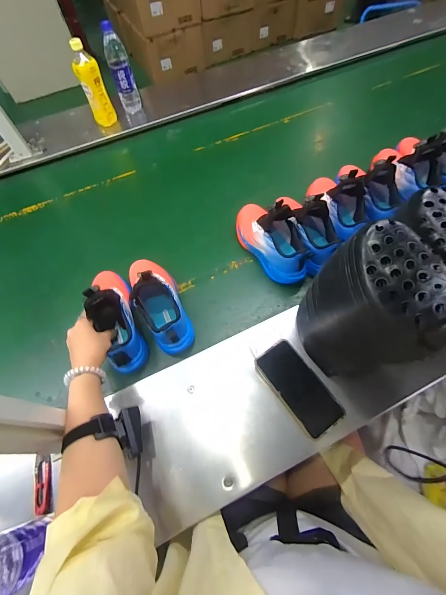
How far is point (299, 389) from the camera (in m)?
0.465
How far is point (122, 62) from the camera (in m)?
0.851
